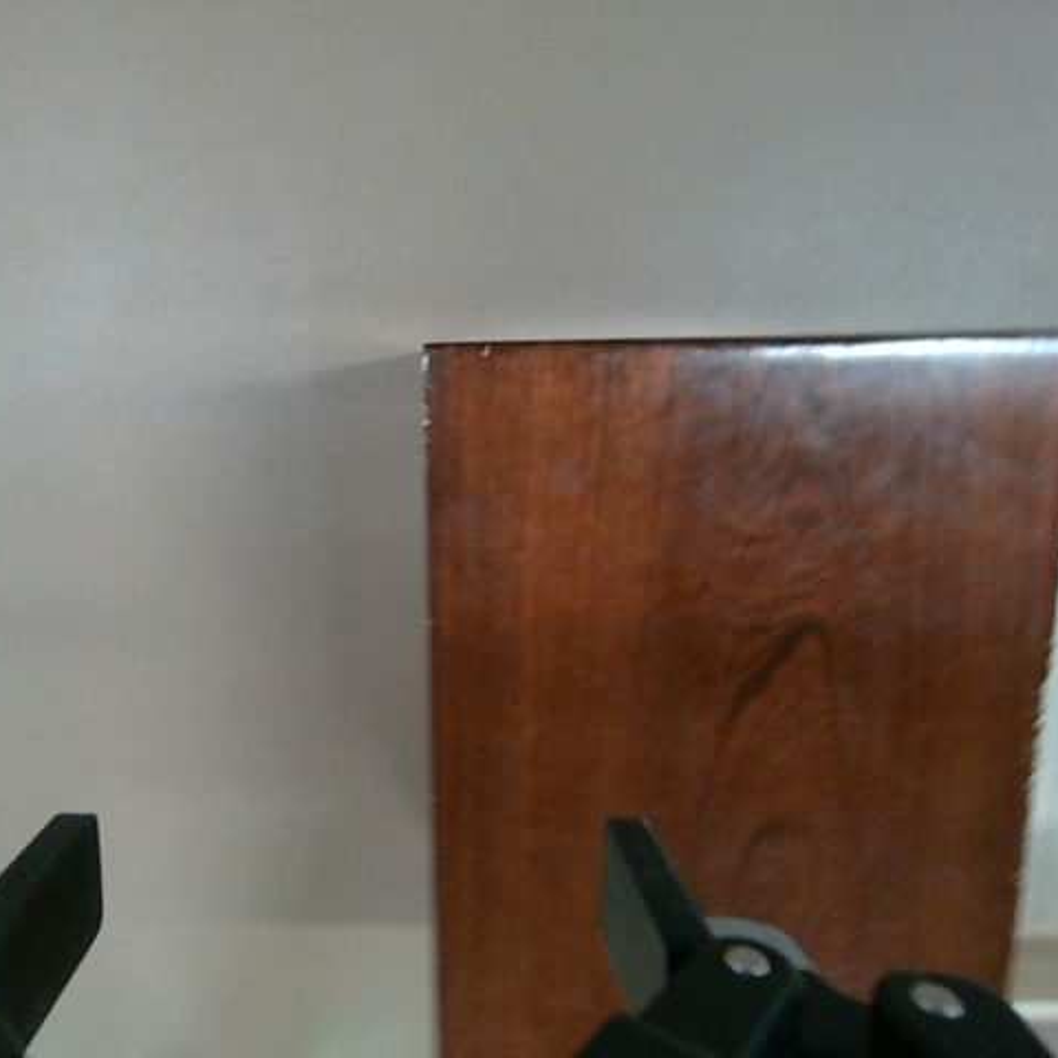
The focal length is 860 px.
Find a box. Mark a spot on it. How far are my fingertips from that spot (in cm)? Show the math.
Where the fingertips would meet: pixel (350, 861), depth ≈ 16.4 cm
Box: pixel (752, 684), depth ≈ 35.7 cm
Ahead = object depth - fingertip depth = 35.7 - 16.4 = 19.3 cm
Right of the fingertips ≈ 15.6 cm
Down from the fingertips ≈ -0.1 cm
Total distance = √(ahead² + right² + down²) = √(19.3² + 15.6² + (-0.1)²) = 24.8 cm
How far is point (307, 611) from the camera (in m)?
0.580
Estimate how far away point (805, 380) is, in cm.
33.2
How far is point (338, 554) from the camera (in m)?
0.571
